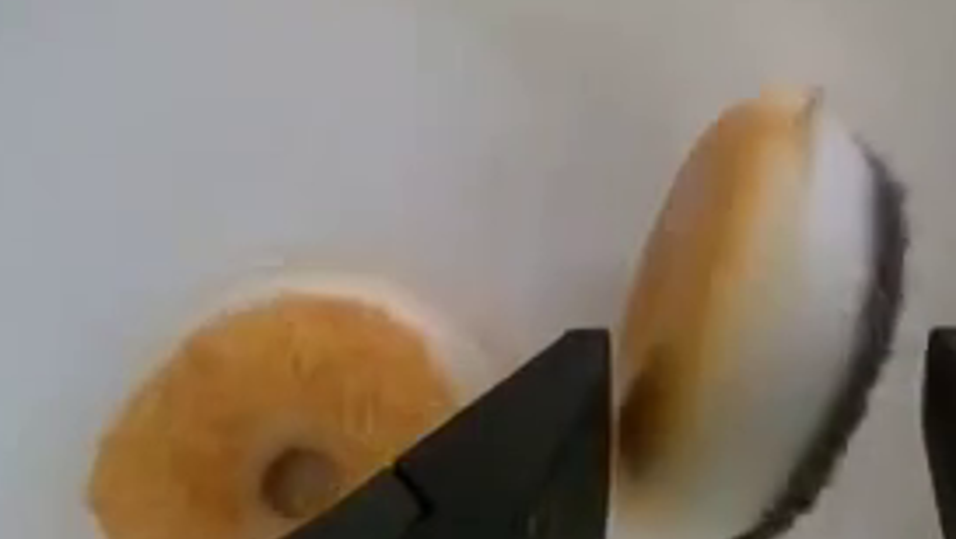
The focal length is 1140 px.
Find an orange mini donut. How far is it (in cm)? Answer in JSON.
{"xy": [274, 446], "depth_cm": 12.9}
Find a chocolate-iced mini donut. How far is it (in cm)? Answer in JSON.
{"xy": [761, 351], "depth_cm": 9.7}
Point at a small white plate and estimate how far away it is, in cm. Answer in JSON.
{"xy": [29, 64], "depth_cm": 13.8}
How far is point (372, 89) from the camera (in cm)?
14.4
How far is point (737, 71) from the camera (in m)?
0.146
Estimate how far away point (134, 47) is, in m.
0.141
